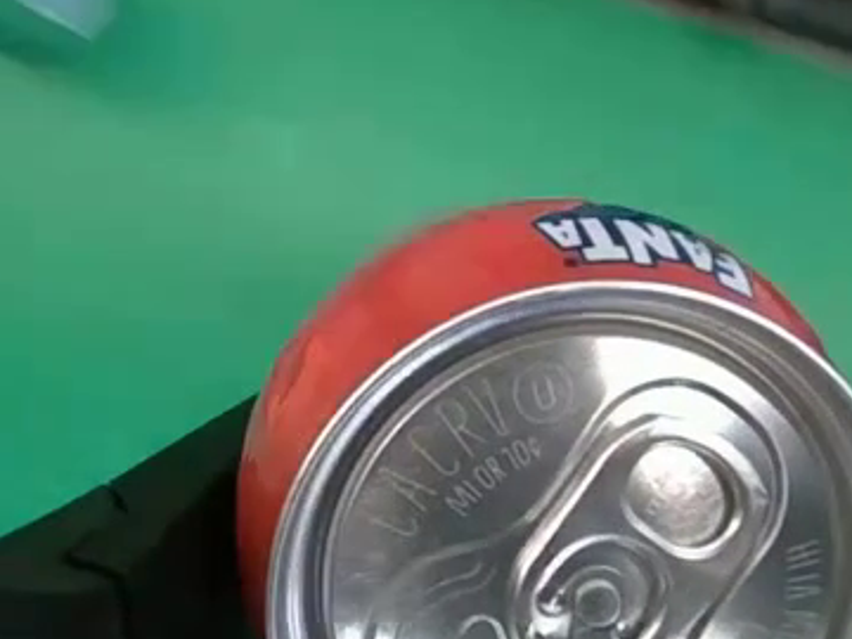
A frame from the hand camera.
Q1. How far are the tips of the gripper jaws from the red Fanta can seen at (592, 455)? (Unit: m)
A1. ~0.051m

